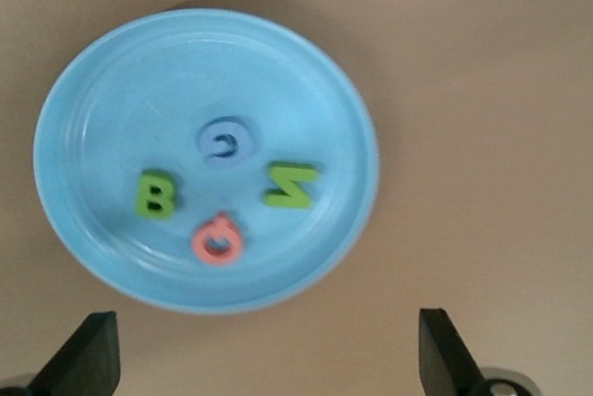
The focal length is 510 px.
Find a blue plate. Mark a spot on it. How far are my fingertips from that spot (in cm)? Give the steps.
Where the fingertips would meet: pixel (268, 318), depth ≈ 16.4 cm
Blue plate: pixel (207, 153), depth ≈ 30.6 cm
Ahead = object depth - fingertip depth = 30.6 - 16.4 = 14.2 cm
Right of the fingertips ≈ -4.6 cm
Down from the fingertips ≈ -4.7 cm
Straight-line distance = √(ahead² + right² + down²) = √(14.2² + (-4.6)² + (-4.7)²) = 15.6 cm
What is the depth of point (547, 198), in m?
0.352
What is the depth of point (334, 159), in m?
0.319
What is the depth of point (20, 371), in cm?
37.7
